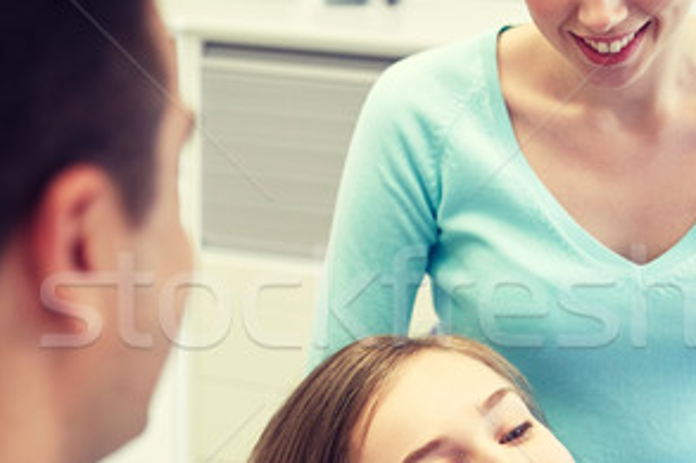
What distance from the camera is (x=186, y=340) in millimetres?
1792

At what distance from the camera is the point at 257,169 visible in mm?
1728

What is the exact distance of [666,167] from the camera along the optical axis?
110 cm

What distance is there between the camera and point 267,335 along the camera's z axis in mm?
1819

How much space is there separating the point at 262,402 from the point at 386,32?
0.53 m

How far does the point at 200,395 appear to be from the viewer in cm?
186

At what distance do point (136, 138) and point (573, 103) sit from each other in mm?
713

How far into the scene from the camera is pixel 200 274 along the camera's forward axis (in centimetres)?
174

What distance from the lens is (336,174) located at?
169cm

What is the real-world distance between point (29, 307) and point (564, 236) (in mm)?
677

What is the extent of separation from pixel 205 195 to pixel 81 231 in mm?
1318

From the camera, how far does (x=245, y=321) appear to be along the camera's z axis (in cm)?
181

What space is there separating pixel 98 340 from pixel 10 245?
0.06m

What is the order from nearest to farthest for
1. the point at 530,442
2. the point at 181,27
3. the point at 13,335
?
the point at 13,335, the point at 530,442, the point at 181,27

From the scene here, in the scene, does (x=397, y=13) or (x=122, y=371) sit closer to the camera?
(x=122, y=371)

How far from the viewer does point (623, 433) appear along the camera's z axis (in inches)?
43.0

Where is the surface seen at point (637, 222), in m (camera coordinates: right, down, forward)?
(0.24, -0.01, 1.10)

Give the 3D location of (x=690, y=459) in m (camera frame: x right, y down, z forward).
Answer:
(0.28, 0.19, 1.09)

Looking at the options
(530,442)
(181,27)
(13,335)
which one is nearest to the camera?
(13,335)

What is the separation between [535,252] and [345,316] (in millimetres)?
163

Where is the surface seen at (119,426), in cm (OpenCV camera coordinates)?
(-9, 8, 53)

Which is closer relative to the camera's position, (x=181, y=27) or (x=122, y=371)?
(x=122, y=371)

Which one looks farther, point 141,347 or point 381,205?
point 381,205
